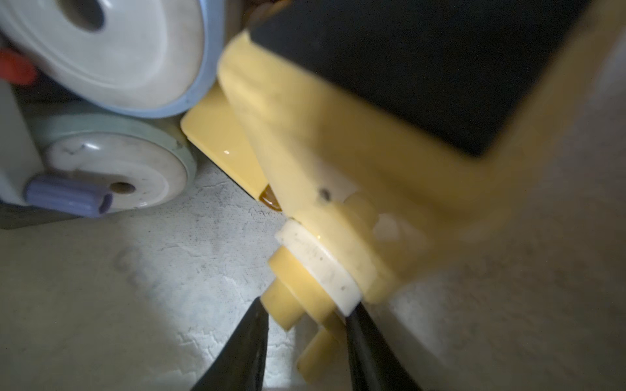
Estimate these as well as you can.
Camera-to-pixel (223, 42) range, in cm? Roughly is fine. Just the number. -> 7
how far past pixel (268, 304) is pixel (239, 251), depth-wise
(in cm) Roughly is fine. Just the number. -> 5
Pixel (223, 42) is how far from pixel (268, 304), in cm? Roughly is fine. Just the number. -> 8
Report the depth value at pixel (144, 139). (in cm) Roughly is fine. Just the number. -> 8
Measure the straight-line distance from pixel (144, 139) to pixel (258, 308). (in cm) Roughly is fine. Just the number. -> 7
